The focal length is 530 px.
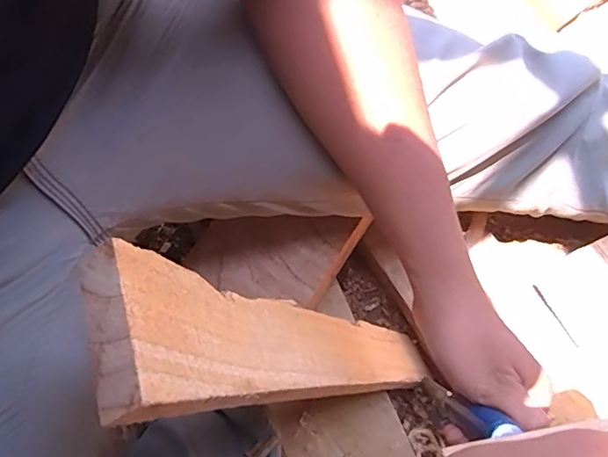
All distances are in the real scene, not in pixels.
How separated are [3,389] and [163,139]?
167mm

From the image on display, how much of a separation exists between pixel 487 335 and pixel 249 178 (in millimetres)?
189

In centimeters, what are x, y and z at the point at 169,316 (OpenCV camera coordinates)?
(-6.0, 4.0, 23.9)

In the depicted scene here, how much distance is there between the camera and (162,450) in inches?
15.49

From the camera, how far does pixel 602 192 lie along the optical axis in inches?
19.18

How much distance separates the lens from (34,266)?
0.985 ft

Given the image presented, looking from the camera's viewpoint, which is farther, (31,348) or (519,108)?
(519,108)

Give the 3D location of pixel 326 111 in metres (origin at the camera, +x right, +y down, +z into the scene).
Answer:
(0.014, -0.075, 0.343)

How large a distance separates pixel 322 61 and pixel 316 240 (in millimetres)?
195

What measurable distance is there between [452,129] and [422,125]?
2.45 inches

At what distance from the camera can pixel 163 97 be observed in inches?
13.15

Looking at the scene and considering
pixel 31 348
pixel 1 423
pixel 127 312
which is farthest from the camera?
pixel 31 348

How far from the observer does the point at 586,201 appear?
0.482 metres

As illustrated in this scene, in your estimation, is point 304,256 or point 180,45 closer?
point 180,45

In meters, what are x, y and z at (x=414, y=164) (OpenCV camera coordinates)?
(0.070, -0.040, 0.338)

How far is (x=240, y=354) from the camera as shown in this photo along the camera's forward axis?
0.273 meters

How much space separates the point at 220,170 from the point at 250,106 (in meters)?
0.048

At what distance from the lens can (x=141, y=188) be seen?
341 millimetres

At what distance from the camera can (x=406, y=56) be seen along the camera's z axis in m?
0.332

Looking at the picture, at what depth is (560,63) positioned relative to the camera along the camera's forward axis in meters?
0.431

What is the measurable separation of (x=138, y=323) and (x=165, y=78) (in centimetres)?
17.4

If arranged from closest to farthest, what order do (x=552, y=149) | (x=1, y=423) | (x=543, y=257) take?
1. (x=1, y=423)
2. (x=552, y=149)
3. (x=543, y=257)

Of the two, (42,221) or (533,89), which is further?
(533,89)
